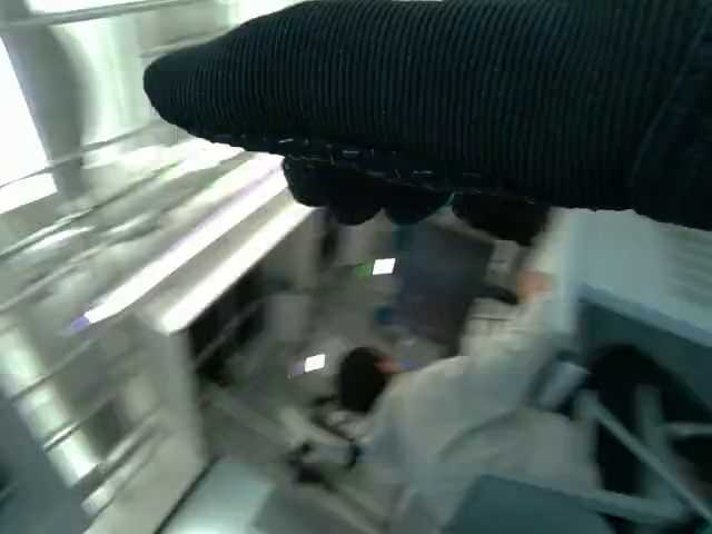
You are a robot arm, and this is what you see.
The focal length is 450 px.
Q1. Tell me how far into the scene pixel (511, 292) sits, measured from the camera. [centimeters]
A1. Looks like 188.4 centimeters.

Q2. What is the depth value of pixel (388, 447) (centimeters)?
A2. It's about 119.9 centimeters away.

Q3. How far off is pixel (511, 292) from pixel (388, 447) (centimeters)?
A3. 96.6 centimeters

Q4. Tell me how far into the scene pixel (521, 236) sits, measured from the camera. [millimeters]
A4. Pixel (521, 236) sits about 2034 millimeters away.

